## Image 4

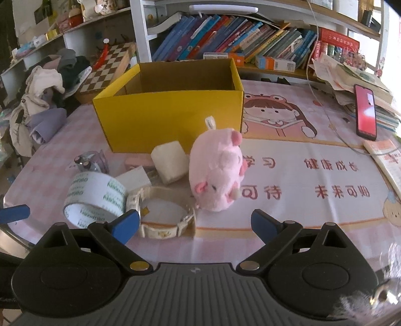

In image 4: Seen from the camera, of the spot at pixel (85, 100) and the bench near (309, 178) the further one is the spot at pixel (85, 100).
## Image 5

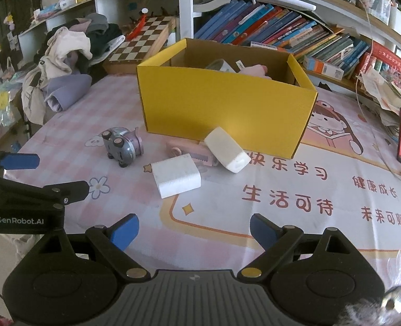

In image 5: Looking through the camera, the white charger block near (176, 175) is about 22.2 cm away.
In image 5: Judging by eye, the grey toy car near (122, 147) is 24.0 cm from the camera.
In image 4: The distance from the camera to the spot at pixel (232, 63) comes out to 36.2 cm.
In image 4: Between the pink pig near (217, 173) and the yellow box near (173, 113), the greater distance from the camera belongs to the yellow box.
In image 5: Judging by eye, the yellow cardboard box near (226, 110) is 25.0 cm from the camera.
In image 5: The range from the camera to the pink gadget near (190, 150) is 25.9 cm.
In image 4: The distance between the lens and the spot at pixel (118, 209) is 19.4 cm.
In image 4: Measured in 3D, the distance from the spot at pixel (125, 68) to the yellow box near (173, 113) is 46.5 cm.
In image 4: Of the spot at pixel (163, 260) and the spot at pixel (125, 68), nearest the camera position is the spot at pixel (163, 260).
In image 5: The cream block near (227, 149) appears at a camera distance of 23.5 cm.
